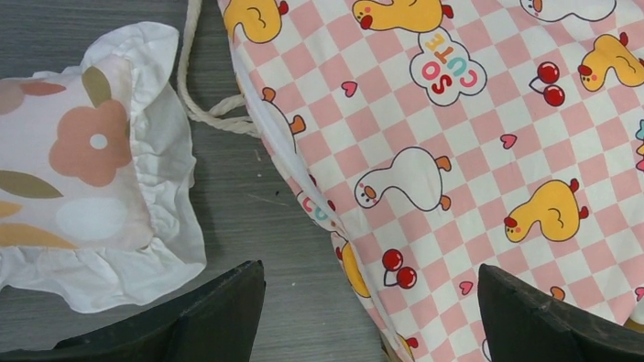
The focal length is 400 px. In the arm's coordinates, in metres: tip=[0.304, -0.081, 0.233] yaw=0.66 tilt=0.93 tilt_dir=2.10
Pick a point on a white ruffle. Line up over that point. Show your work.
White ruffle: at (103, 279)
Going straight down, the gripper lands at: (333, 250)
Offset right in the picture ≈ -0.176 m
Offset up in the picture ≈ -0.019 m
Picture right, in the arm's axes = (cos(yaw), sin(yaw)) = (cos(0.66), sin(0.66)) = (0.790, 0.613)
Picture up, in the arm's axes = (-sin(yaw), cos(yaw)) = (-0.613, 0.790)
Move = offset right × picture right + offset up × picture up = -0.176 × (0.790, 0.613) + (-0.019) × (-0.613, 0.790) = (-0.127, -0.123) m
New position = tip + move = (0.304, -0.081) + (-0.127, -0.123) = (0.177, -0.204) m
Length of the move = √((-0.127)² + (-0.123)²) = 0.177 m
Lined up before the move (within 0.02 m)? 0.177 ≥ 0.02, so no
